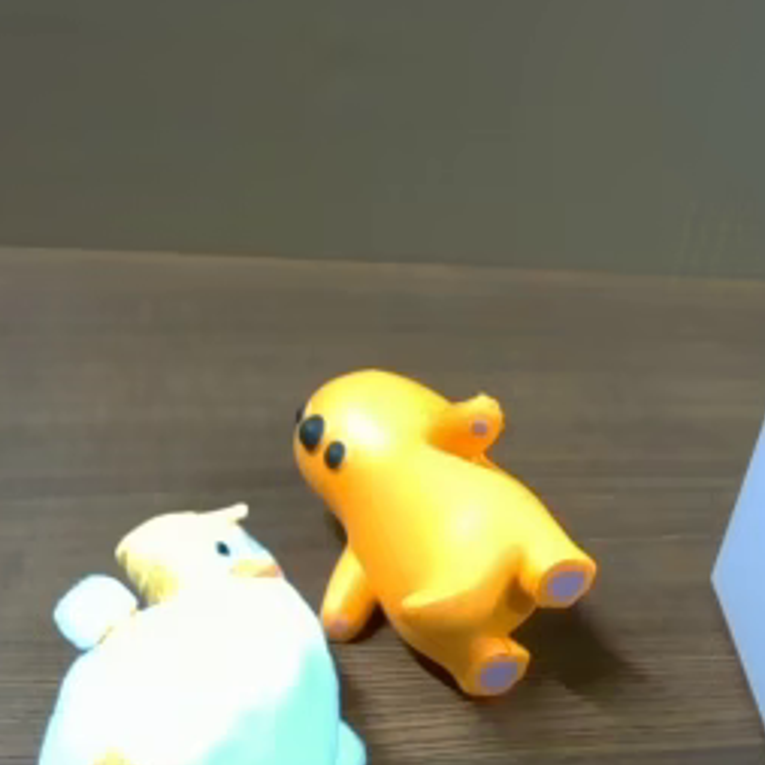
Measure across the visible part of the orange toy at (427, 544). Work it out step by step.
True size ≈ 13.0 cm
Opposite edges: (329, 382), (513, 684)
Size in pixels = sqrt((513 - 329)^2 + (684 - 382)^2) = 354 px
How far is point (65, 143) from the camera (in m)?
0.547
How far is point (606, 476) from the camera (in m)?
0.451
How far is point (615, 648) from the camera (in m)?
0.358
